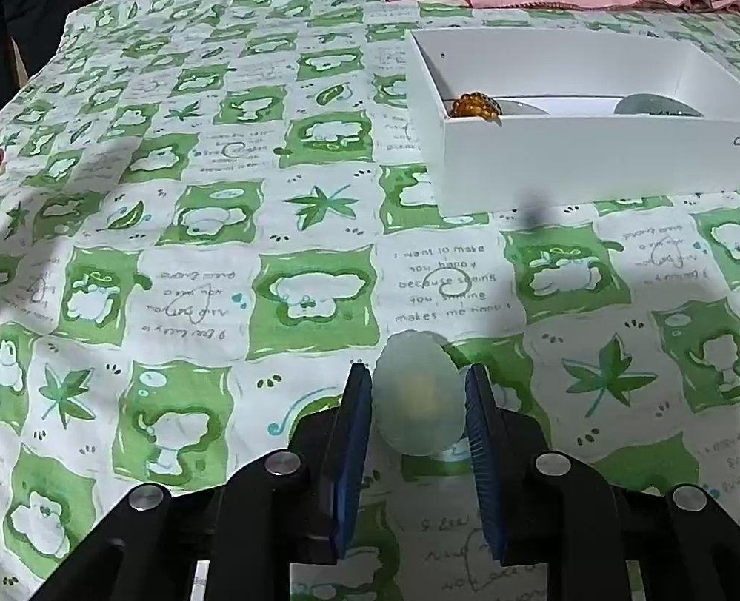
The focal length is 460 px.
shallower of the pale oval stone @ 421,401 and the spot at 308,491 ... the spot at 308,491
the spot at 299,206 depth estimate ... 18.9cm
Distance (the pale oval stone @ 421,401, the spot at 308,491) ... 5.6cm
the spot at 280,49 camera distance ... 29.4cm
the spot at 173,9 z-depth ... 40.8cm
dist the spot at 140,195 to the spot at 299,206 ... 8.9cm
